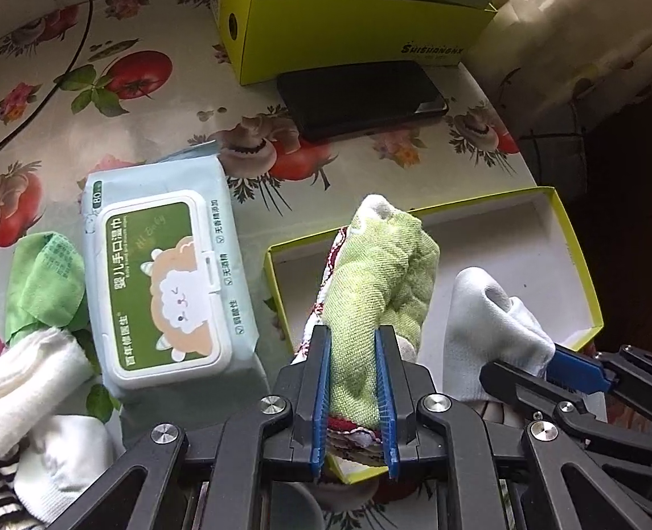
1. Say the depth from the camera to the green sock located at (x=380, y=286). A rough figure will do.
Depth: 5 inches.
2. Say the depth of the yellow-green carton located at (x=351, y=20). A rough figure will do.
Depth: 10 inches.
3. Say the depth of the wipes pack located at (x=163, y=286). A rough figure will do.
Depth: 6 inches.
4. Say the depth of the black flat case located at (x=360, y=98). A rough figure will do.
Depth: 12 inches.
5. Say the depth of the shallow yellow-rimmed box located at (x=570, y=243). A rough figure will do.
Depth: 11 inches.
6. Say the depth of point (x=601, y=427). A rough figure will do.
Depth: 4 inches.
